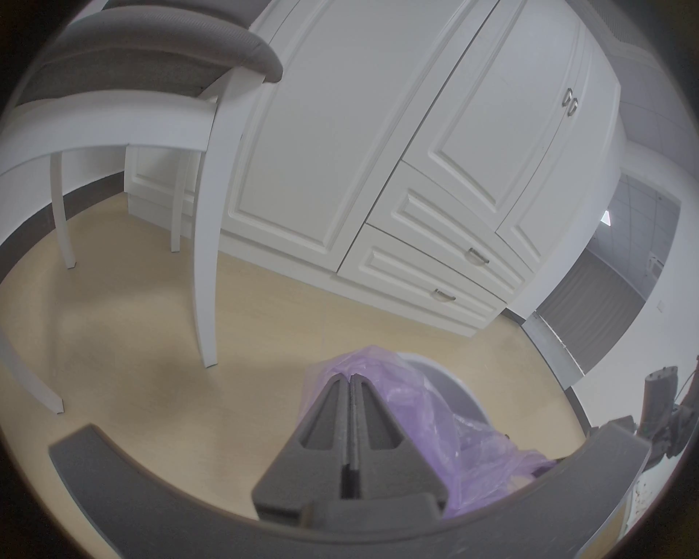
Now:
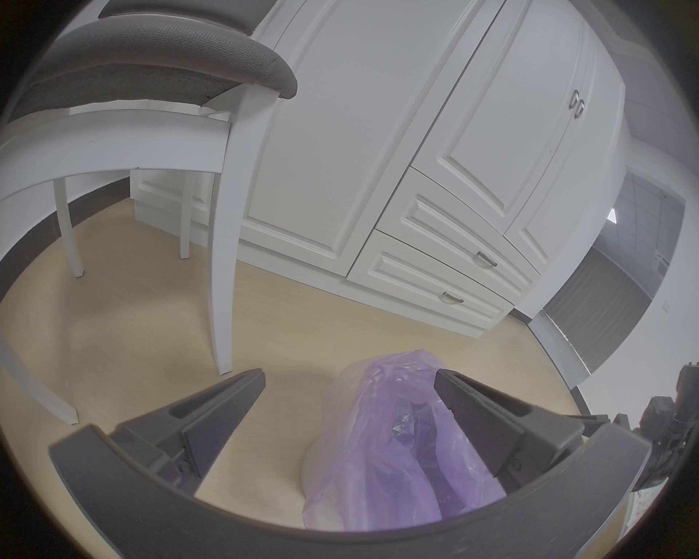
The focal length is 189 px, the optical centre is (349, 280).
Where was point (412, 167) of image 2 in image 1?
[403, 161]
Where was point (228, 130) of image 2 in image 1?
[214, 111]
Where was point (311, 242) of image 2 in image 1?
[301, 236]
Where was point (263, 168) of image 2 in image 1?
[255, 161]
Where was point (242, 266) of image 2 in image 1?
[232, 260]
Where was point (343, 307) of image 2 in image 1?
[334, 303]
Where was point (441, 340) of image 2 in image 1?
[433, 338]
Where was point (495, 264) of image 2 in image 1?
[487, 261]
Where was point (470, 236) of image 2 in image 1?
[462, 232]
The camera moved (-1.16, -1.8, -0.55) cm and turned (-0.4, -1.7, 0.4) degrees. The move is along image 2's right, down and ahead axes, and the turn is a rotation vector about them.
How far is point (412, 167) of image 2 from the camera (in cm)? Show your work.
Match in image 1: (403, 161)
Lens distortion: too large to triangulate
Estimated depth: about 40.1 cm
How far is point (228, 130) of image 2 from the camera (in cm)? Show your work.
Match in image 1: (214, 111)
Lens distortion: too large to triangulate
Estimated depth: about 9.6 cm
